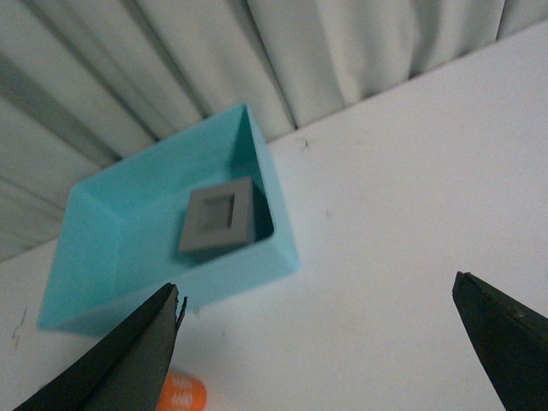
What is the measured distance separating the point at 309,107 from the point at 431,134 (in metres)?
0.18

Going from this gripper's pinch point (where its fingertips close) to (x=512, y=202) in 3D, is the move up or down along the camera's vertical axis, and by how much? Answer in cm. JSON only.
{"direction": "up", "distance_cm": 3.0}

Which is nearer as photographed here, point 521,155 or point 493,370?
point 493,370

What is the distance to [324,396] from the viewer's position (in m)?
0.35

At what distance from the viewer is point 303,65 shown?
0.46 metres

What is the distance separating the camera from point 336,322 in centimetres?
38.0

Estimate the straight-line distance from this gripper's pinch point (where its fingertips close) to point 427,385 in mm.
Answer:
294

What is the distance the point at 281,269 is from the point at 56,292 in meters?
0.29

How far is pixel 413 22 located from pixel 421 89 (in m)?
0.09

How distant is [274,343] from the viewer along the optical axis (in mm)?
393

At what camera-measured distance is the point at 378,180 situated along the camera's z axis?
45.6 cm

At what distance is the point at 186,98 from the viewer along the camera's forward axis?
0.47 meters

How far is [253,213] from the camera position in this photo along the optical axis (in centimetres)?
41.2

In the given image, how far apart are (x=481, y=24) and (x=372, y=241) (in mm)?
352

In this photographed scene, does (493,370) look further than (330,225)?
No

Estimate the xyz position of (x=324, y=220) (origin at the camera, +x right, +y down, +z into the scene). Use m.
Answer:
(0.067, 0.014, 0.453)

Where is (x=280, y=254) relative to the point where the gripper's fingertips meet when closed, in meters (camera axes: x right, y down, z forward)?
(-0.001, 0.027, 0.271)

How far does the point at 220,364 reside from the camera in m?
0.41

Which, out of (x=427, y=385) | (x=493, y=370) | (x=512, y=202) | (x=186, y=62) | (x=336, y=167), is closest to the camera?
(x=493, y=370)

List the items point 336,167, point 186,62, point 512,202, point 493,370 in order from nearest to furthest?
1. point 493,370
2. point 512,202
3. point 186,62
4. point 336,167

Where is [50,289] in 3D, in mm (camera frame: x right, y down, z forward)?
(-286, 102, 430)

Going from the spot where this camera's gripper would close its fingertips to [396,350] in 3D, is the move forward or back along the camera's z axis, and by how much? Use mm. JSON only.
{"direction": "forward", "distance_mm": 243}

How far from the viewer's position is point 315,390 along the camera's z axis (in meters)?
0.35

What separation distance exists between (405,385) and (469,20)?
479mm

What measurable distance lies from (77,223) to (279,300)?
33.3 cm

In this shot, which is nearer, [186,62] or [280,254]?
[280,254]

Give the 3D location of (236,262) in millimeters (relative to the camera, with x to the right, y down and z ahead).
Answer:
(-40, 56, 361)
